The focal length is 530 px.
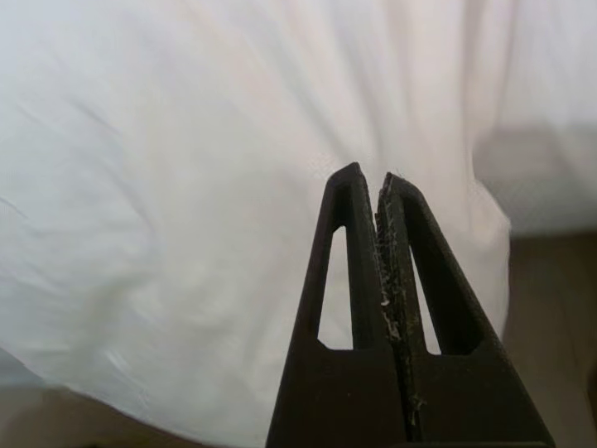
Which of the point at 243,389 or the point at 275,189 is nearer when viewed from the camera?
the point at 275,189

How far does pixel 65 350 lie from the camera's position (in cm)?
35.7

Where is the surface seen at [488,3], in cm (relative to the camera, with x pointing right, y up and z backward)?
(9.7, 11.3, -26.2)

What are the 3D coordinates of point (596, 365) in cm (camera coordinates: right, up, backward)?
(47.5, -22.6, -81.5)

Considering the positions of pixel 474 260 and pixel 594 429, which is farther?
pixel 594 429

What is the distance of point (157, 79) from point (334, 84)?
0.282ft

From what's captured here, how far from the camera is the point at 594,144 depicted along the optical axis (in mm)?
326

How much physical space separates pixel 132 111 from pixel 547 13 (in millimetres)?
254

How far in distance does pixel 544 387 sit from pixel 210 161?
77.4 centimetres

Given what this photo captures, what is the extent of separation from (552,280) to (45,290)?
2.525 ft

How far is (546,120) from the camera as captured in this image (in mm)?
319

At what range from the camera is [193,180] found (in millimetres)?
271

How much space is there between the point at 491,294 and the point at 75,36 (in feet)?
0.811

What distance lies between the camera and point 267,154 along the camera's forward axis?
0.262m

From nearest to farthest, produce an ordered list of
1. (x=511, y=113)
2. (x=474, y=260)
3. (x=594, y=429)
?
(x=474, y=260)
(x=511, y=113)
(x=594, y=429)

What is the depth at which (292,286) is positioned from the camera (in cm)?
28.2

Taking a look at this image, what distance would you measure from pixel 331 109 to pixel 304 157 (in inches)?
1.05

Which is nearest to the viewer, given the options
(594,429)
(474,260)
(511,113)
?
(474,260)

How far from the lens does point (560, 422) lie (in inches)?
32.28

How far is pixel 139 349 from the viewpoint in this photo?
33.7cm

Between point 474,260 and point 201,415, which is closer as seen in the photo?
point 474,260

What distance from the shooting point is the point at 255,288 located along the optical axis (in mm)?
289

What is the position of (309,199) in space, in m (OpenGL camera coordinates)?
(0.006, 0.012, -0.265)
